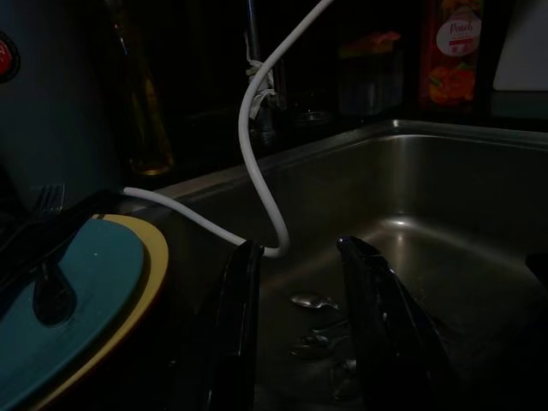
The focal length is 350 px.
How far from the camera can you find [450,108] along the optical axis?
0.635 metres

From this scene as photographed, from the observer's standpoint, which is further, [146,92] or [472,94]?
[472,94]

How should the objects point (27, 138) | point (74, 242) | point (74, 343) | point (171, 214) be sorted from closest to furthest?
point (74, 343) → point (74, 242) → point (27, 138) → point (171, 214)

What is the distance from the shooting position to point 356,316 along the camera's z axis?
0.298 feet

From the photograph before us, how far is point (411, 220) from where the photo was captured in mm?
653

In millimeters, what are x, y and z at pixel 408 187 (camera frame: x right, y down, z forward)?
(248, -23, 639)

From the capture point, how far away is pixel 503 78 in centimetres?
71.7

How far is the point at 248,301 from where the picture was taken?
0.079 meters

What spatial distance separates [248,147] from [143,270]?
0.585ft

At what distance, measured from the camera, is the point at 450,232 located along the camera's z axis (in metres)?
0.607

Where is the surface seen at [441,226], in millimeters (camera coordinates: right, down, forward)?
(301, 47, 620)

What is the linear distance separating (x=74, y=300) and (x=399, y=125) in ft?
2.012

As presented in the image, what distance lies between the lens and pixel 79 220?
0.273 m

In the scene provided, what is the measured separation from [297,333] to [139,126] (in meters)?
0.354

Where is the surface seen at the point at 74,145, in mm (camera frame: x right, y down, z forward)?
(-210, -58, 364)

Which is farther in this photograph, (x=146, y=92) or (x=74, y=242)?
(x=146, y=92)

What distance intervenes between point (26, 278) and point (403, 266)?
1.774 feet

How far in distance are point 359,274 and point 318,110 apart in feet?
1.963

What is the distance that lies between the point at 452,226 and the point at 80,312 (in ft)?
1.948

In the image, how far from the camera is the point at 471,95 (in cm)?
64.6

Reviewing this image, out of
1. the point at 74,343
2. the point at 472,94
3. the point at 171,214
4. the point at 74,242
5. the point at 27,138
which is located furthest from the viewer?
the point at 472,94

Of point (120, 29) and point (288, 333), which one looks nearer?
point (120, 29)

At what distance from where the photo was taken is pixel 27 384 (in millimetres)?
132
